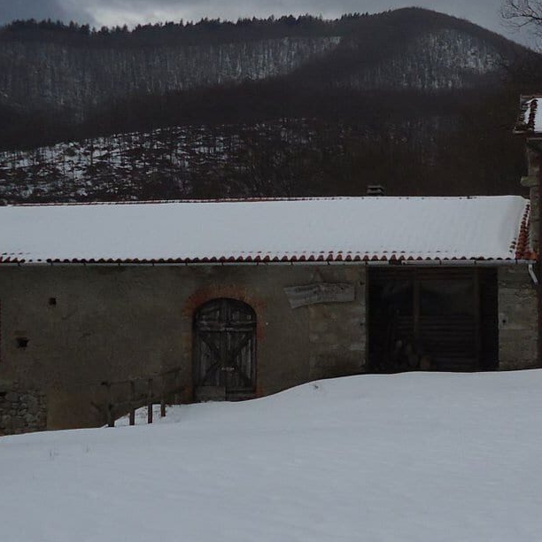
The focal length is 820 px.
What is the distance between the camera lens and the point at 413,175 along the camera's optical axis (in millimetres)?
40172

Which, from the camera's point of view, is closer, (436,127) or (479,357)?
(479,357)

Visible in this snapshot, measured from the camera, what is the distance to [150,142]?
181 ft

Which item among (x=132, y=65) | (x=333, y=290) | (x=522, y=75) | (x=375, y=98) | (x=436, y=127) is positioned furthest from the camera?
(x=132, y=65)

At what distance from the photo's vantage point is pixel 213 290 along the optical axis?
15.8 metres

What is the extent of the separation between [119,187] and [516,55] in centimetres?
2314

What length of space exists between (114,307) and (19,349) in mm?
2045

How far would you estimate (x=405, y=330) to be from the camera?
1602cm

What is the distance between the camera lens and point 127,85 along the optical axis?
76.7 meters

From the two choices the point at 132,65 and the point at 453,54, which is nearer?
the point at 453,54

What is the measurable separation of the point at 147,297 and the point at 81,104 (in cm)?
5913

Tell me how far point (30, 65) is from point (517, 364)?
73.6 metres

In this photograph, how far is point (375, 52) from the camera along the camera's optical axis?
72.7 meters

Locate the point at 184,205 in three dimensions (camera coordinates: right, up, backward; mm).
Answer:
(-2012, 1560, -20106)

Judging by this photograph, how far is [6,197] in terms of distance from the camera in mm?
43988

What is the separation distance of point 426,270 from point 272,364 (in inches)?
137

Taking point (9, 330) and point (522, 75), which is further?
point (522, 75)

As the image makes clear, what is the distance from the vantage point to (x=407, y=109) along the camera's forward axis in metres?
56.0

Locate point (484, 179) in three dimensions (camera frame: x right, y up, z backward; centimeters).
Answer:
(927, 399, -3473)

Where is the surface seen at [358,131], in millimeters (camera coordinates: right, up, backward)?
(5608, 8957, -52304)

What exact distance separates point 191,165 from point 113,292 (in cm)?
3464

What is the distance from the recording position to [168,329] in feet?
52.6

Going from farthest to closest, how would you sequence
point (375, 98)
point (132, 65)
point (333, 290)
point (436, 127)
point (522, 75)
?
point (132, 65) → point (375, 98) → point (436, 127) → point (522, 75) → point (333, 290)
